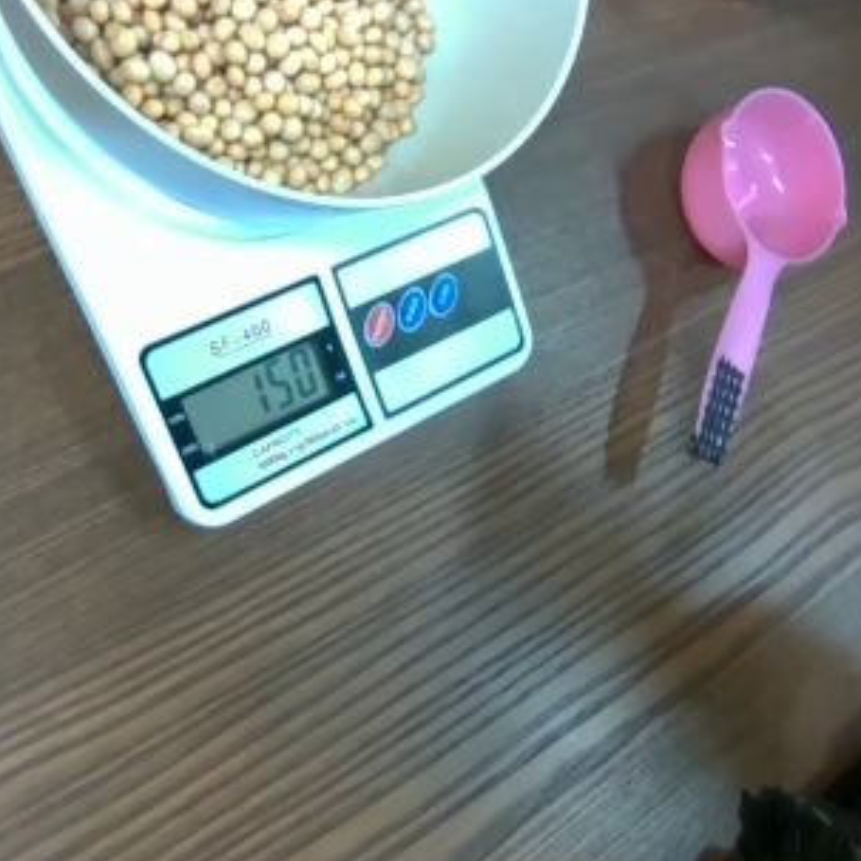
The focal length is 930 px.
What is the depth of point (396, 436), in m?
0.342
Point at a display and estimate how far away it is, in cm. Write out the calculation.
Location: (274, 387)
Edge pixels: (191, 427), (323, 367)
Span in the image = sqrt((323 - 191)^2 + (427 - 367)^2) = 145 px
Real span ≈ 4.9 cm
Distance from the camera = focal length * real span / span in the image = 930 * 4.9 / 145 = 31.4 cm
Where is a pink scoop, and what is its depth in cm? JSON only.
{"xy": [762, 169], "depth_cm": 40.7}
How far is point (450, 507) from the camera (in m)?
0.351
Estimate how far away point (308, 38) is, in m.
0.258
